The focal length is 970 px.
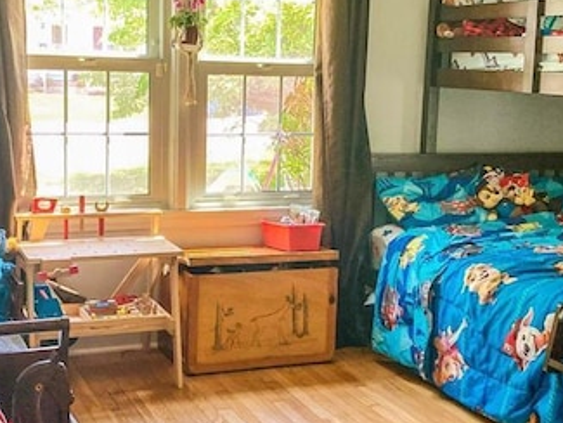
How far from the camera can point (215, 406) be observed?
3674 mm

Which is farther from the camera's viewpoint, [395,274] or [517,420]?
[395,274]

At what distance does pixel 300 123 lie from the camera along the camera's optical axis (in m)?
4.53

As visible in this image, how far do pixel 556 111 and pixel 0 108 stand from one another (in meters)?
2.85

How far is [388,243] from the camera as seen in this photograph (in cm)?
434

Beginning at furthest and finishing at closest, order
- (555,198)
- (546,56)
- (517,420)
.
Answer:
(555,198)
(546,56)
(517,420)

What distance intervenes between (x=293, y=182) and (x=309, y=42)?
2.15 ft

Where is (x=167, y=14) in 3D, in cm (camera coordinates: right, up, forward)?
(-49, 84, 414)

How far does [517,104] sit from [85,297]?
238 cm

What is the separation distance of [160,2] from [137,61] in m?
0.27

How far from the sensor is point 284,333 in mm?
4144

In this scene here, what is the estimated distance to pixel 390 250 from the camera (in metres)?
4.30

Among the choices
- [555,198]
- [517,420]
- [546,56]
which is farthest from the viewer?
[555,198]

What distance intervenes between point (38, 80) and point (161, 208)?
766 millimetres

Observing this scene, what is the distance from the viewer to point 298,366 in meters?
4.19

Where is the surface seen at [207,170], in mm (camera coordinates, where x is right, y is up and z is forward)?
(-335, 183, 4342)

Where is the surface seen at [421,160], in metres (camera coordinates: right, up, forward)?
(0.68, 0.25, 4.72)

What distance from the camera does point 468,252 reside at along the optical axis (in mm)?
3923

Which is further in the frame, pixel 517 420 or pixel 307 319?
pixel 307 319

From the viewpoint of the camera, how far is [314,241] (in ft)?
14.0

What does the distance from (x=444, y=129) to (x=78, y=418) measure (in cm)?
232

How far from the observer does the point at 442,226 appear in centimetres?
442
